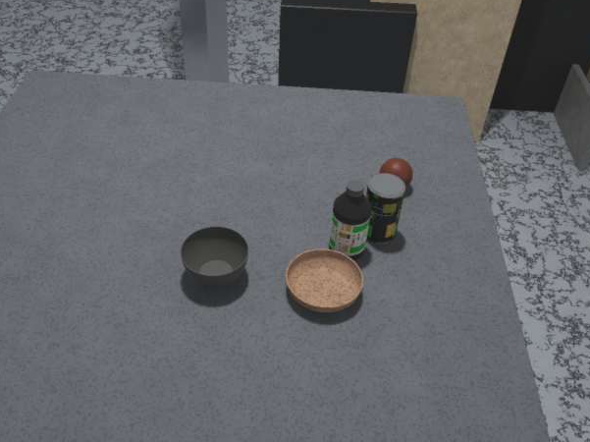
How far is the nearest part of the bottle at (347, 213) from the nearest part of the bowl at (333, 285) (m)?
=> 0.014
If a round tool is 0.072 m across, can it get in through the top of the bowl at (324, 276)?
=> yes
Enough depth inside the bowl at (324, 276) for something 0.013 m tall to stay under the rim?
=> yes
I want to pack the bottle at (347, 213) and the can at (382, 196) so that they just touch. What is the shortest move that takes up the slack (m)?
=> 0.009
